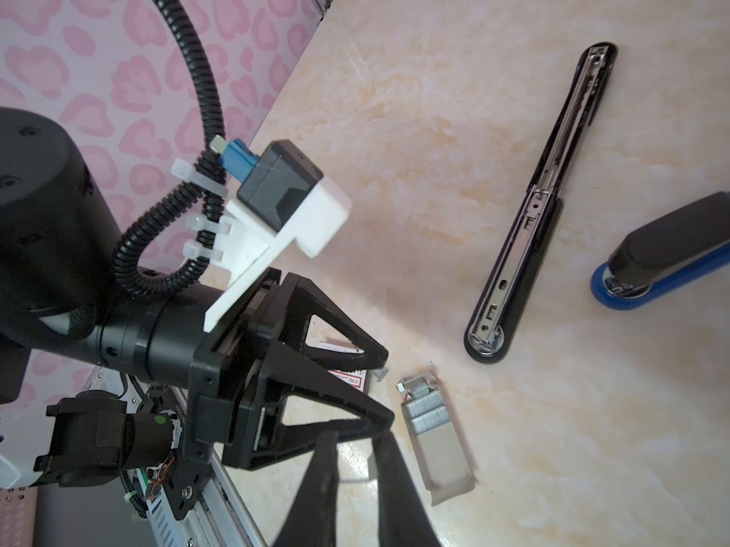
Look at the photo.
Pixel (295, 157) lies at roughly 0.132 m from the camera.
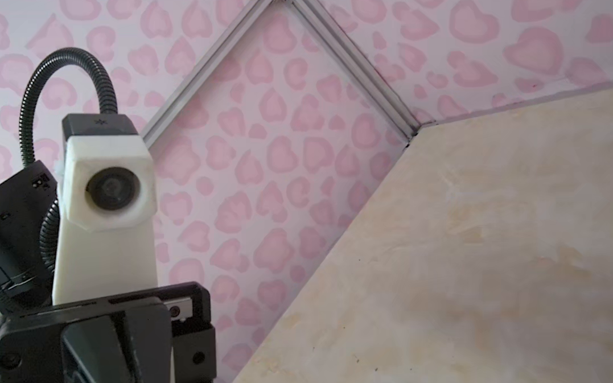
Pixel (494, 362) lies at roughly 0.391 m from the camera.
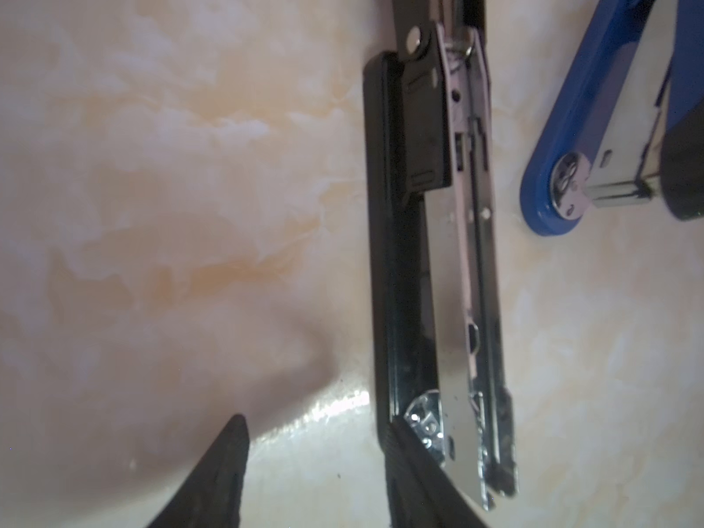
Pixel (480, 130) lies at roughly 0.098 m from the camera.
